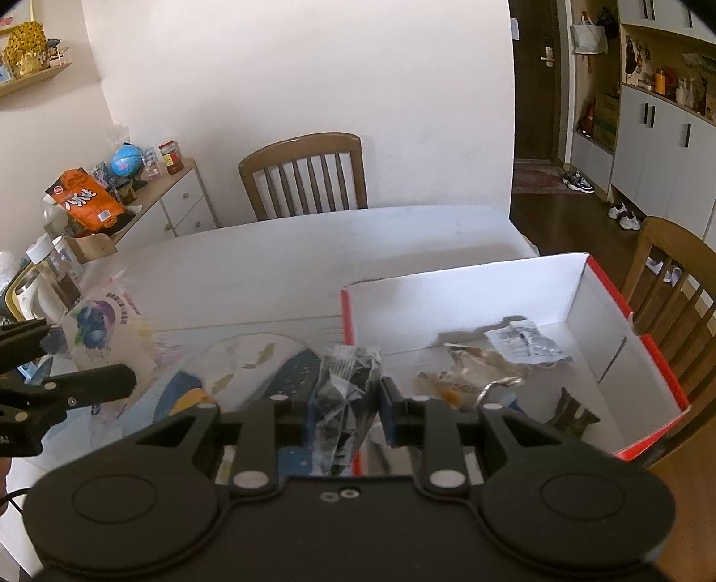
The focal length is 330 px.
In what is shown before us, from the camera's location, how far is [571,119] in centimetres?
202.7

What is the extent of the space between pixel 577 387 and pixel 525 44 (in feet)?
9.503

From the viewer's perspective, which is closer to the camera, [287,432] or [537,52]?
[287,432]

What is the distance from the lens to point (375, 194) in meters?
1.289

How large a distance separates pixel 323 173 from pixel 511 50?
2.872 ft

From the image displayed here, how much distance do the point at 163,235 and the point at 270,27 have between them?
32.54 inches

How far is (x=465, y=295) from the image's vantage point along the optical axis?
33.4 cm

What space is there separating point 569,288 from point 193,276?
2.015 ft

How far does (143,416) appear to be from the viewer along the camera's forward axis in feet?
1.213

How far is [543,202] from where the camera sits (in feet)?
6.639

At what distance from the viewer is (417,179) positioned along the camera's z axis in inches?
48.61

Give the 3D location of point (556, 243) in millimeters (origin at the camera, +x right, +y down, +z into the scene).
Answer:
(1225, -372, 1683)

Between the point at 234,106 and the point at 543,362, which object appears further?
the point at 234,106

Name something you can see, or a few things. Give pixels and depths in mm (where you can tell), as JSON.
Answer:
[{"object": "dark crinkled wrapper", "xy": [345, 394], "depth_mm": 126}, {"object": "red box", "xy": [662, 367]}, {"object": "patterned mat", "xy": [251, 372], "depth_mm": 403}, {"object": "white table", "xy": [313, 255], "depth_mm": 562}, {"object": "side cabinet", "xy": [179, 211], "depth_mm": 1102}]

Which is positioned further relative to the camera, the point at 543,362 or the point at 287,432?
the point at 543,362

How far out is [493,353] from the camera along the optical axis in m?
0.302

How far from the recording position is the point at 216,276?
22.56 inches

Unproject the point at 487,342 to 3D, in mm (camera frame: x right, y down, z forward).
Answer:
(164, 43, 372)
